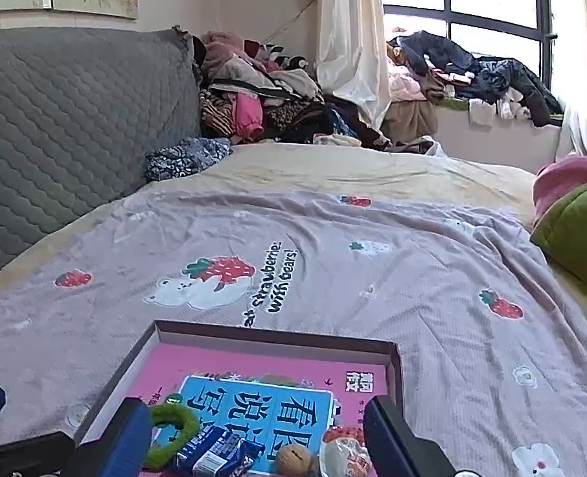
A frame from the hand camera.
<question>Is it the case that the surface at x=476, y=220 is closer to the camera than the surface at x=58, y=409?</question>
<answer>No.</answer>
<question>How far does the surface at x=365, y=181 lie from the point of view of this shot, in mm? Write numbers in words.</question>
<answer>One thousand one hundred ninety-eight millimetres.</answer>
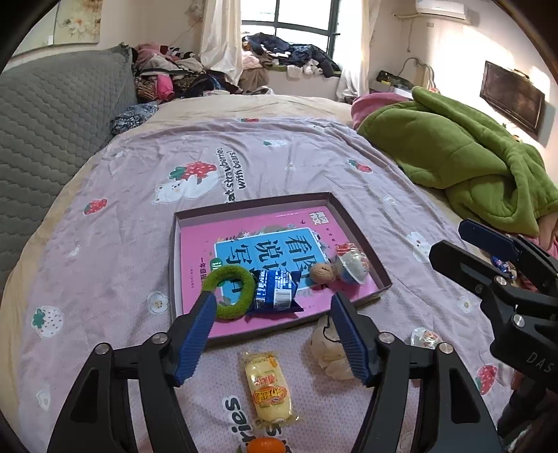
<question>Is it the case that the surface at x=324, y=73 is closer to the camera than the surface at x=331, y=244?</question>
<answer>No.</answer>
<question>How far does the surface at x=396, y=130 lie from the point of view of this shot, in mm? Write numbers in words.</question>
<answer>Five hundred ninety-seven millimetres.</answer>
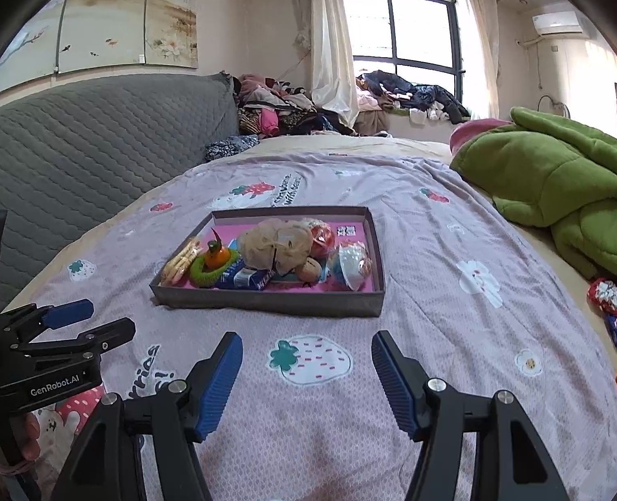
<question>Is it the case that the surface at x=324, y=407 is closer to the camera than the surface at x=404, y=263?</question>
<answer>Yes.</answer>
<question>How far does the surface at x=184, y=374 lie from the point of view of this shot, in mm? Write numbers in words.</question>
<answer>Two hundred seven millimetres.</answer>
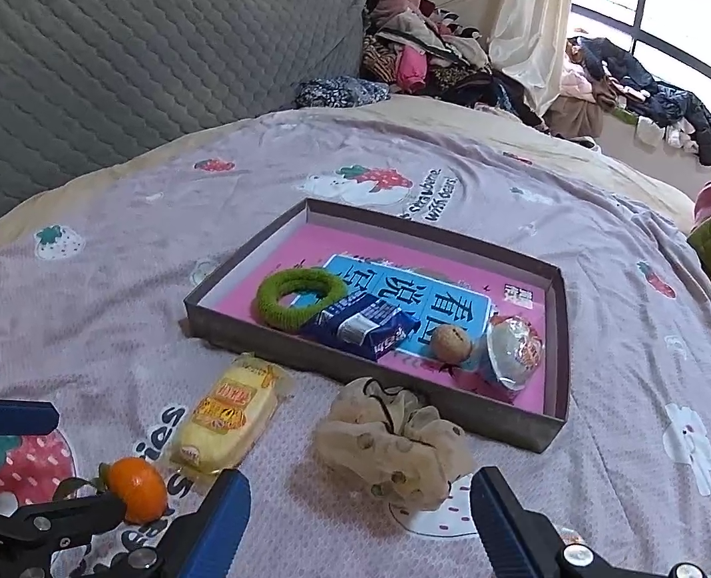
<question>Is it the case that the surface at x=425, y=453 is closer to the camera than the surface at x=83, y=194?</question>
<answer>Yes.</answer>
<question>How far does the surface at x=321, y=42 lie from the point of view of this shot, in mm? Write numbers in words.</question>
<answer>One thousand three hundred thirty-seven millimetres.</answer>
